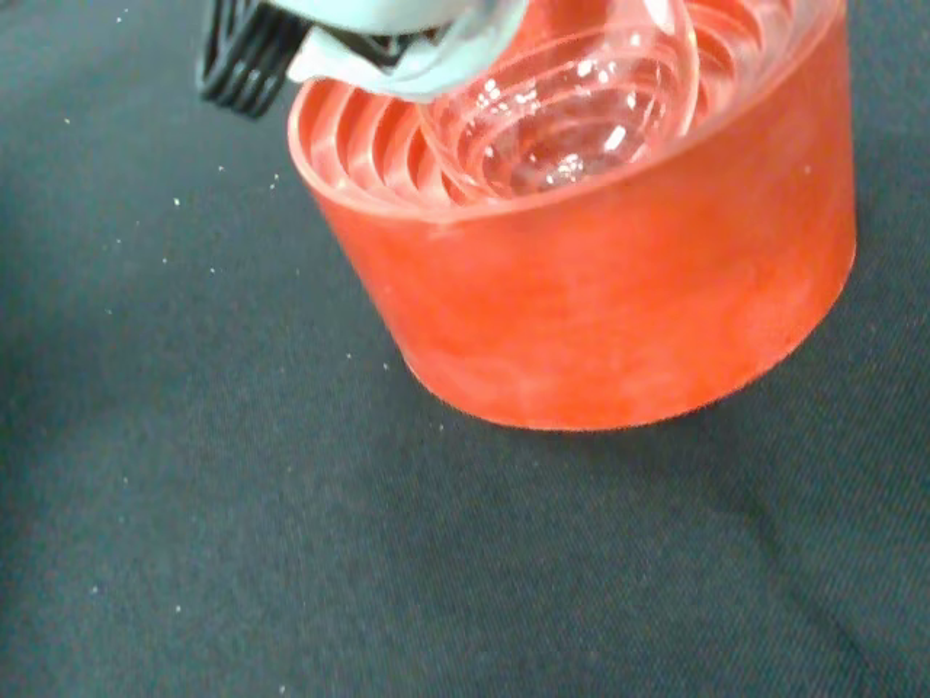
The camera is 0.124 m above the table.
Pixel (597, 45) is 0.044 m above the table.
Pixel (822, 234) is 0.019 m above the table.
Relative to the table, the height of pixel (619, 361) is 0.018 m.
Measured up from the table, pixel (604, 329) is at 0.025 m.
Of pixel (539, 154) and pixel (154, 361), pixel (539, 154) is higher.
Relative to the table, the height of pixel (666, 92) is 0.036 m.
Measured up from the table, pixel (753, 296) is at 0.020 m.
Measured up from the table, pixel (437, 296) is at 0.034 m.
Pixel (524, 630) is 0.000 m above the table.
